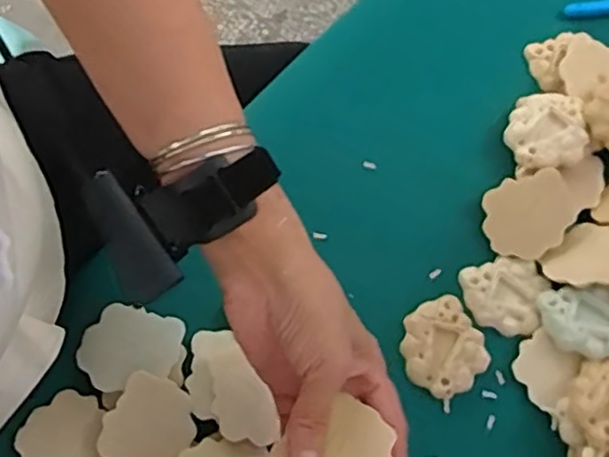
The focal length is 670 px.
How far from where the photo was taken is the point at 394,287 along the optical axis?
19.02 inches

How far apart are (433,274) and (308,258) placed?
17.5 centimetres

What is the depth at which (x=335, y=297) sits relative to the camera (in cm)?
34.0

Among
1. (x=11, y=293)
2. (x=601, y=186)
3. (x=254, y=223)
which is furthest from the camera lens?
(x=601, y=186)

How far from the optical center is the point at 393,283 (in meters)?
0.484

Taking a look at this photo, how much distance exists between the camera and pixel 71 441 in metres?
0.415

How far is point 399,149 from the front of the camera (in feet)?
1.692

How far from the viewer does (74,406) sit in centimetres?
42.7

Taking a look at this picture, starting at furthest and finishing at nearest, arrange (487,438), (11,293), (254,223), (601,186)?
1. (601,186)
2. (487,438)
3. (254,223)
4. (11,293)

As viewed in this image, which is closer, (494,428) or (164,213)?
(164,213)

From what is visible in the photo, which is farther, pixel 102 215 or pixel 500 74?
pixel 500 74

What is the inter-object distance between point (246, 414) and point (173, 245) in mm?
138

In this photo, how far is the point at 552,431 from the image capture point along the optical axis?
0.458 m

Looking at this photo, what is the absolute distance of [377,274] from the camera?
0.486m

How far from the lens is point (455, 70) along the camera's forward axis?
0.543 m

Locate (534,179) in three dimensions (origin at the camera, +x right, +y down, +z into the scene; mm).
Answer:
(166, -36, 497)

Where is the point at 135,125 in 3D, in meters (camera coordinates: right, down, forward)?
(-0.087, -0.053, 0.340)

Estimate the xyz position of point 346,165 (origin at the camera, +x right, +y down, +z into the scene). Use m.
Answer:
(0.031, -0.047, 0.505)

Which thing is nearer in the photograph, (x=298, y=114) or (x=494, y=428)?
(x=494, y=428)

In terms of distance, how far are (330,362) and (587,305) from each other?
0.766ft

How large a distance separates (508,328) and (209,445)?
21.9cm

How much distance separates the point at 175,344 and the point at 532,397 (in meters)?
0.244

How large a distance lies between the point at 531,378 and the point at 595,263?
3.50 inches
